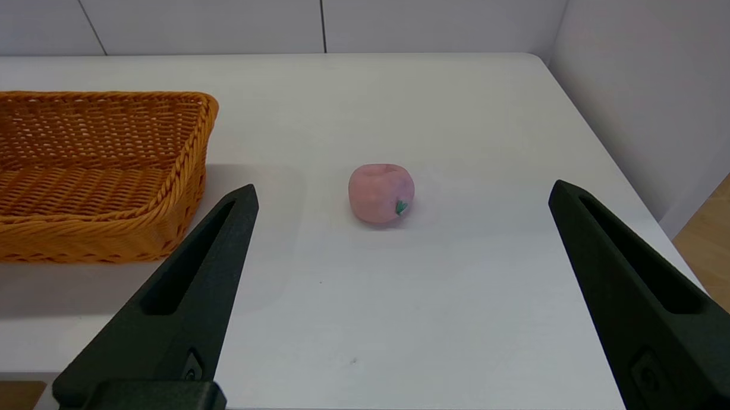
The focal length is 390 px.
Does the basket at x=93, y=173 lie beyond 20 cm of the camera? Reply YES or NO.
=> YES
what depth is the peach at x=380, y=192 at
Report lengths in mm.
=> It's roughly 360 mm from the lens.
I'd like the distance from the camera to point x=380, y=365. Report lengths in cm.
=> Approximately 28.8 cm.
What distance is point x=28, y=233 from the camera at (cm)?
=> Maybe 30.7 cm.
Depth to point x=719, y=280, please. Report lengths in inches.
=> It's about 34.2 in away.
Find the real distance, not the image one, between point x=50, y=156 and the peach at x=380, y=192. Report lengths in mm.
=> Estimated: 402 mm.
